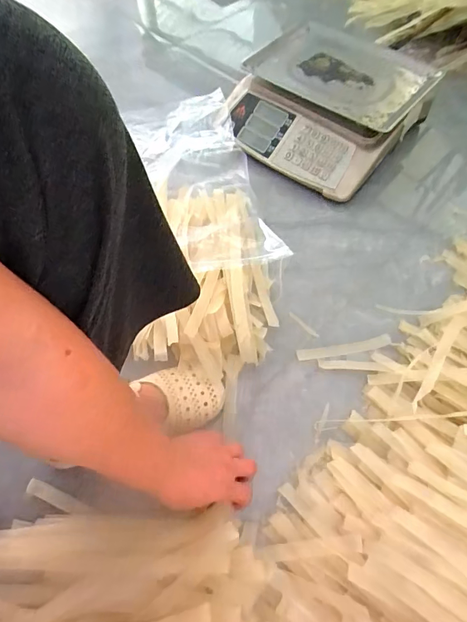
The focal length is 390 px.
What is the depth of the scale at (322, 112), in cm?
81.5
